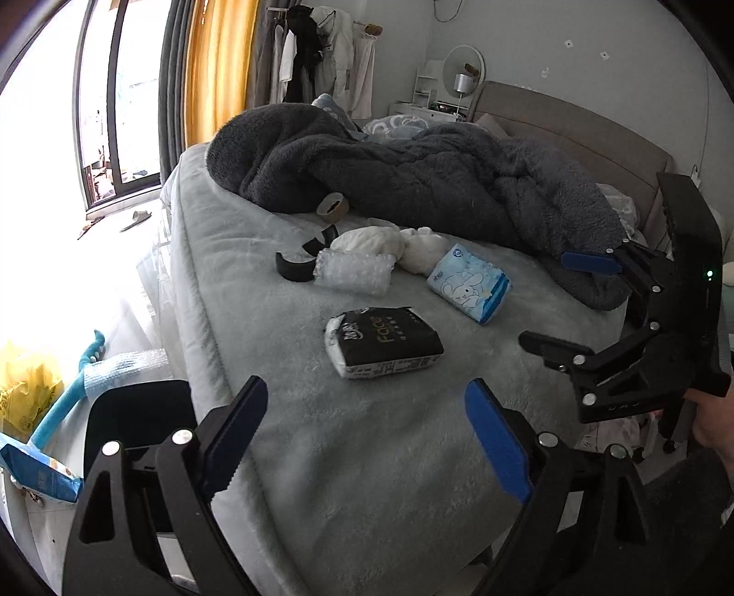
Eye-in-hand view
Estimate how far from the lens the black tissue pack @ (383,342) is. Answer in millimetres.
181
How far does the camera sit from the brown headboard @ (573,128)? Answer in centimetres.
116.5
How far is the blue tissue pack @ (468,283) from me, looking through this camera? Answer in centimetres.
25.7
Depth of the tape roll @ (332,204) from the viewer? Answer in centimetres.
40.6
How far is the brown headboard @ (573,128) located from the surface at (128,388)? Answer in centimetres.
227.6
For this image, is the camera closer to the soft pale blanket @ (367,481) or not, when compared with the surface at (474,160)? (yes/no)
Yes
